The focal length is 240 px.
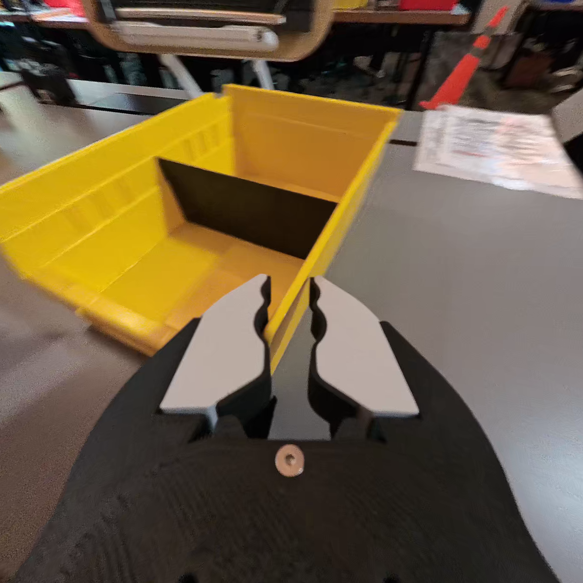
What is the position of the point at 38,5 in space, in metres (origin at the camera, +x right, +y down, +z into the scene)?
(-1.816, -2.049, 1.753)

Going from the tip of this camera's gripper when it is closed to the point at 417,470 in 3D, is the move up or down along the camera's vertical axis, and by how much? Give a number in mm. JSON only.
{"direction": "down", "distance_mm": 43}

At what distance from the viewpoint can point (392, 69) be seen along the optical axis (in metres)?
3.52

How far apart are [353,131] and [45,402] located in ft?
1.20

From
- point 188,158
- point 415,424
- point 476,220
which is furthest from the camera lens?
point 476,220

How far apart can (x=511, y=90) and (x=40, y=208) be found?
4.54 metres

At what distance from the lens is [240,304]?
10.3 cm

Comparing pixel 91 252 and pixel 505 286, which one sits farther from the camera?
pixel 505 286

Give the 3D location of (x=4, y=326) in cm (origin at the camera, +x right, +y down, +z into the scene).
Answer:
(-25.3, 3.1, 21.5)

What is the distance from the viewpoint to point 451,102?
2266 mm

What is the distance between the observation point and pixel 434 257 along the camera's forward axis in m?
0.27

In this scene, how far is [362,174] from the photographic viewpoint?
0.18 meters

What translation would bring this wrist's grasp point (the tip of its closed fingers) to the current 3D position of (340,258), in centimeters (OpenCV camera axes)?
(5.3, -2.9, 11.9)

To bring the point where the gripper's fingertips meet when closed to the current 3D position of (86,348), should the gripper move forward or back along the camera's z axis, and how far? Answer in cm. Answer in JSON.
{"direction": "forward", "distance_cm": 5.7}

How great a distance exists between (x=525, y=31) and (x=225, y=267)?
470.3cm

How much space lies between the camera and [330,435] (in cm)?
16.5

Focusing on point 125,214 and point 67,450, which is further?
point 125,214

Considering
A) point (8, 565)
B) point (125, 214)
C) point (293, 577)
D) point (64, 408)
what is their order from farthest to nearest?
point (125, 214), point (64, 408), point (8, 565), point (293, 577)

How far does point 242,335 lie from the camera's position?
87 millimetres

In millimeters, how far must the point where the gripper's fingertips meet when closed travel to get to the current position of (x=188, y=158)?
226

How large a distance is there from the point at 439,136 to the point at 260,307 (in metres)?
0.54

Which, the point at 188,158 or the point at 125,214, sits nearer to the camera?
the point at 125,214

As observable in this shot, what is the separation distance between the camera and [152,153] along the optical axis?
0.24 meters

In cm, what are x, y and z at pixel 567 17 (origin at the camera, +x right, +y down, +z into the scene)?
(293.1, -290.6, 259.3)

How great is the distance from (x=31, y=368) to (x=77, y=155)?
170 mm

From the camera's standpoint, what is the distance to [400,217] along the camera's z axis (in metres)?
0.31

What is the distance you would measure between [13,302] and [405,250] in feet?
1.29
